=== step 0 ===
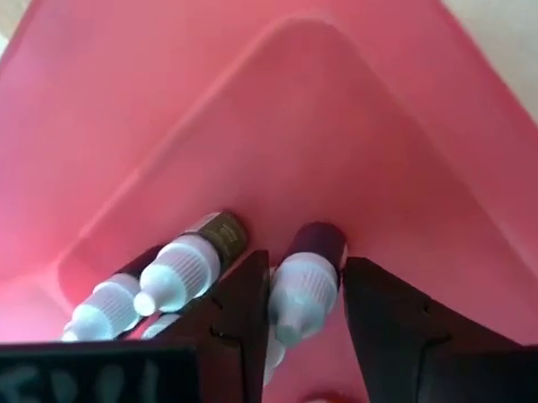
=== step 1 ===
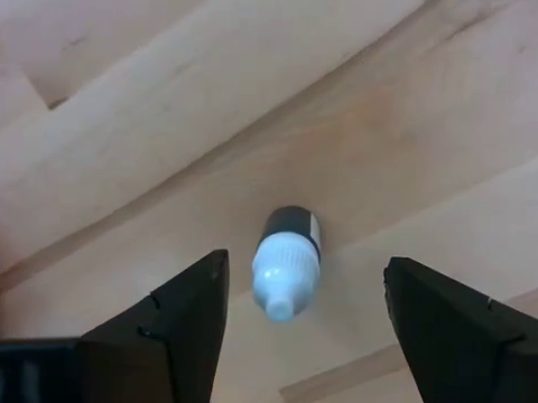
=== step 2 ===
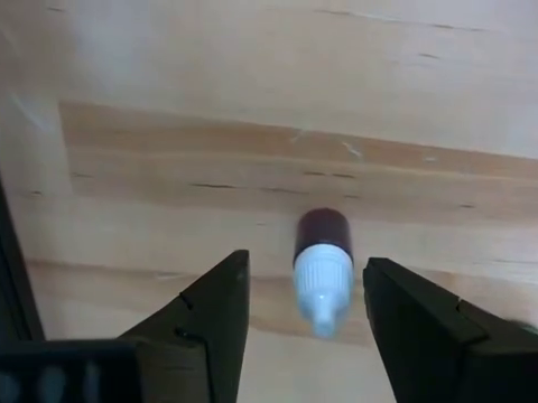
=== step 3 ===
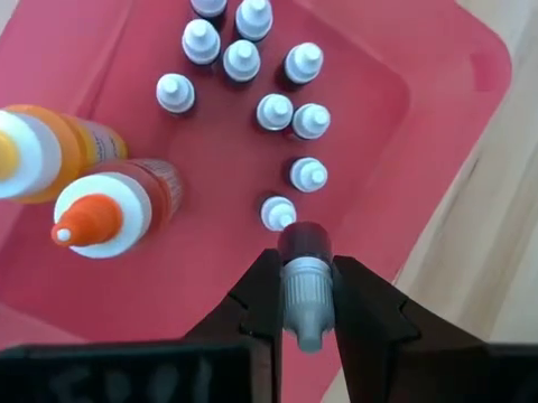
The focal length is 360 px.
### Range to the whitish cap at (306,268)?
0.091 meters

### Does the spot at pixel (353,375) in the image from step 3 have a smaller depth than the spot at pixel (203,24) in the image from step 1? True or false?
true

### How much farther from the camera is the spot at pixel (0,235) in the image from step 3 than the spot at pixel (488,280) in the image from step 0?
0.096 meters

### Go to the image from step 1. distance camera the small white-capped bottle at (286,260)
0.106 meters

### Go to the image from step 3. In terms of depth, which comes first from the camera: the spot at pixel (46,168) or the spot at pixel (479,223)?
the spot at pixel (46,168)

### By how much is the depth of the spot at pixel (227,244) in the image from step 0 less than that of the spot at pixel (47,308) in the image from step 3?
0.099 meters

